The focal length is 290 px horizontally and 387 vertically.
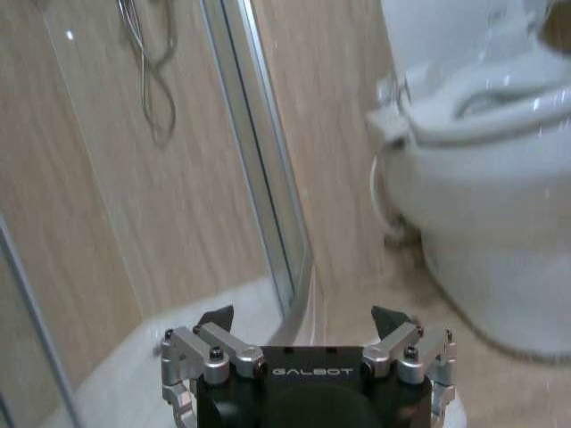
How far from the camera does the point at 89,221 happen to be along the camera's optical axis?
49.52 inches

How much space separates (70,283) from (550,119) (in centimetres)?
146.2

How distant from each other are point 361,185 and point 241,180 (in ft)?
1.686

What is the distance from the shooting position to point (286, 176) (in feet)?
4.062

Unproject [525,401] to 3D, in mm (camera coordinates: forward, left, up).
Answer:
(618, -511, -299)

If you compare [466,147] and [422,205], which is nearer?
[466,147]

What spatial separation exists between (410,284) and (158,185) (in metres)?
1.129

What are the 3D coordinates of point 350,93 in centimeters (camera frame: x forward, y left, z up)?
(118.8, -25.8, 37.8)

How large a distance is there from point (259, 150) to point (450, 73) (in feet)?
1.942

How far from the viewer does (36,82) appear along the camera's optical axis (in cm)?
116.6

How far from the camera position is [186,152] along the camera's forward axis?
4.231 ft

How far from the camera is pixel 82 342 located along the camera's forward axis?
1097 mm

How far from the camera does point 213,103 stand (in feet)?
4.094

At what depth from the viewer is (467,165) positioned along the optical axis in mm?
621

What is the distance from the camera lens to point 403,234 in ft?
3.836

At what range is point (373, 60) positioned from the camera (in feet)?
3.811

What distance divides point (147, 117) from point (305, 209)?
760 millimetres

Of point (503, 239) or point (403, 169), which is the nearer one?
point (503, 239)

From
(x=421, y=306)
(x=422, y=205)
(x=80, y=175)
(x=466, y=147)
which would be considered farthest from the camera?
(x=80, y=175)

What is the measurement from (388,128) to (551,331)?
20.14 inches

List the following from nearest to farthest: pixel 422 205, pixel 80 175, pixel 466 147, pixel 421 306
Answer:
1. pixel 466 147
2. pixel 422 205
3. pixel 421 306
4. pixel 80 175

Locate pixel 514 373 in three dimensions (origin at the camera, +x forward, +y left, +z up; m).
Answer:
(0.683, -0.539, -0.279)
